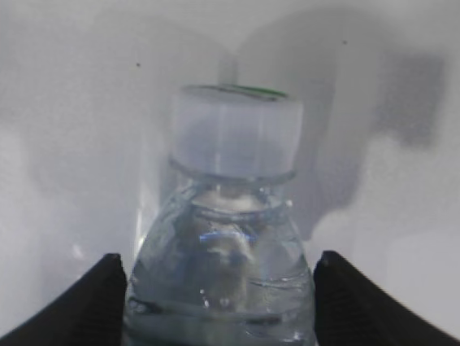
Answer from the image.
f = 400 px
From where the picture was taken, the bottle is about 101 millimetres away.
